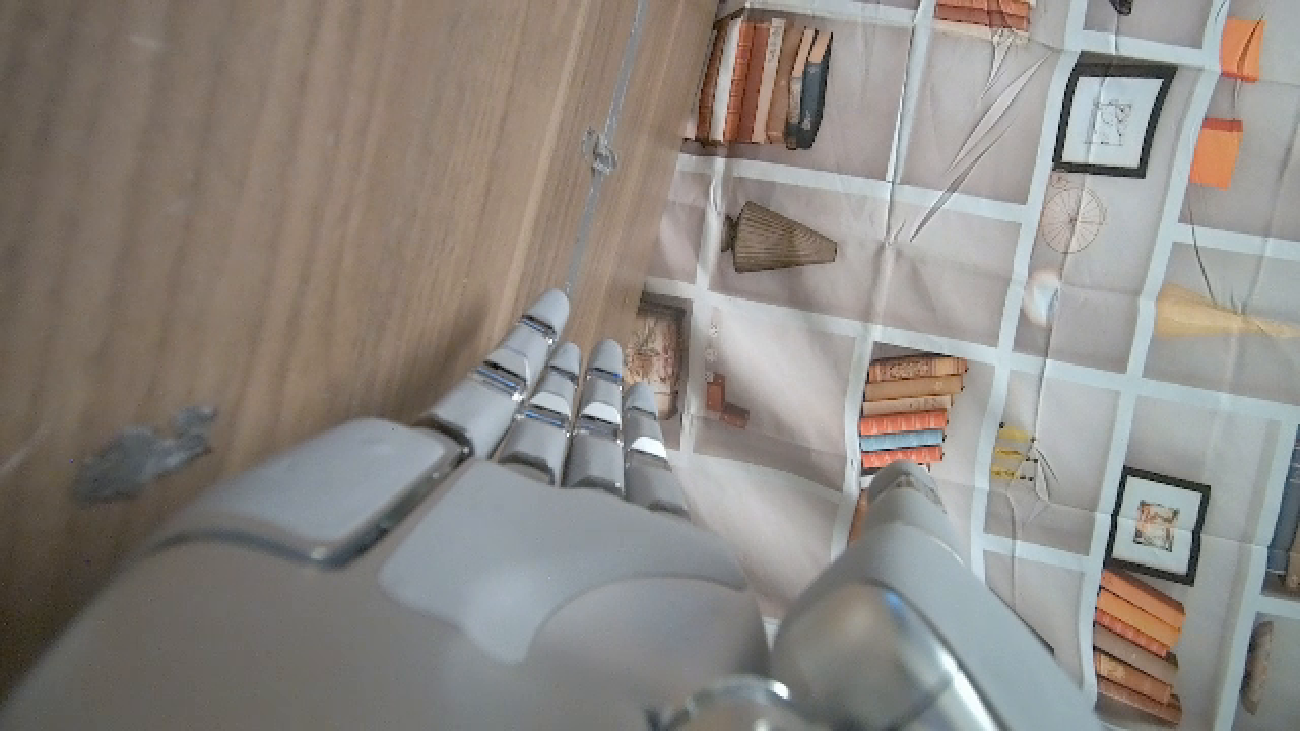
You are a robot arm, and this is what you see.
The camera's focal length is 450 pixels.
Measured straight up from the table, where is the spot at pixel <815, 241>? 7.3 in
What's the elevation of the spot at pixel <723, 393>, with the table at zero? 5.1 in
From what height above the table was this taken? 3.9 in
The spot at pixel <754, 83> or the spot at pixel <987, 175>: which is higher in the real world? The spot at pixel <987, 175>
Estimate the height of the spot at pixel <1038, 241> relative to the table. 16.7 in
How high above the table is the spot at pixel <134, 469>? 0.0 in
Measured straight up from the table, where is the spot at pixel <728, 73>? 1.4 in
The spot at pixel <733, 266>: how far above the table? 4.0 in
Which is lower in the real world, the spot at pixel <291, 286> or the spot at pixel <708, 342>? The spot at pixel <291, 286>
